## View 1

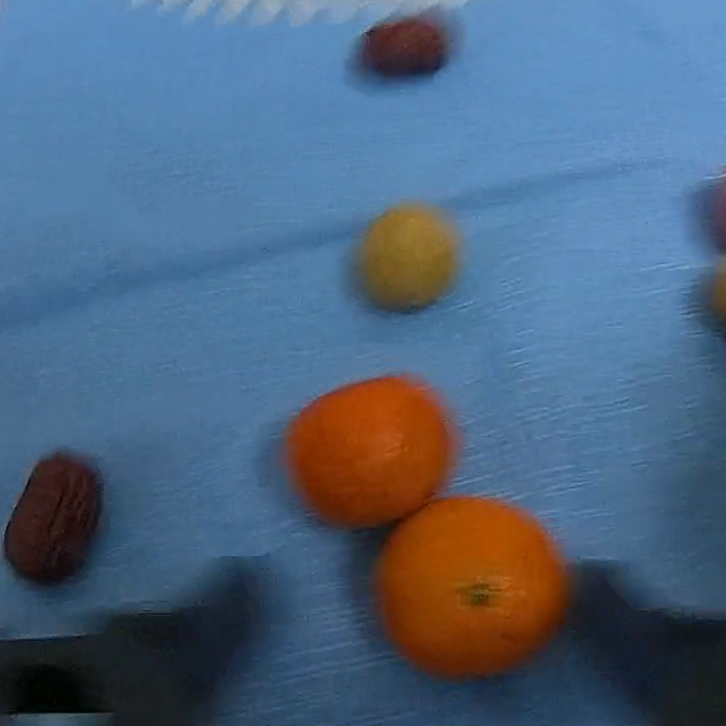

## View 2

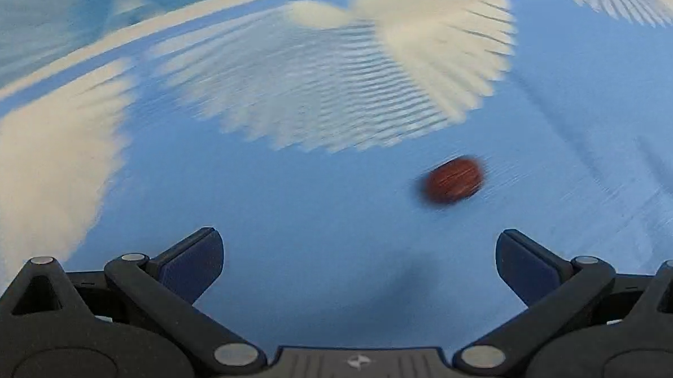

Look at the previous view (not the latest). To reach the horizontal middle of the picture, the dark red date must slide right.
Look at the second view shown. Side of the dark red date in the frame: right.
